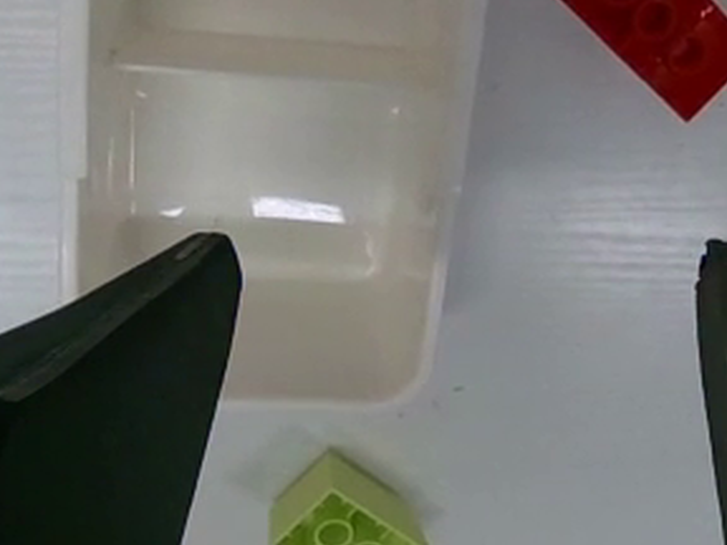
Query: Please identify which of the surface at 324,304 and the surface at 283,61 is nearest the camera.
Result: the surface at 283,61
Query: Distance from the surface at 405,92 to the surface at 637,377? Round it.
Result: around 0.14 m
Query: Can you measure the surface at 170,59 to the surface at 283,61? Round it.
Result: around 0.03 m
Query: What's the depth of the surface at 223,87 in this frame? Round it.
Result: around 0.30 m
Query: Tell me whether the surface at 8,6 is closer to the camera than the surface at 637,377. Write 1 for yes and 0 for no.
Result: 1
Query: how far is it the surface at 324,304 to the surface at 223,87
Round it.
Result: around 0.08 m
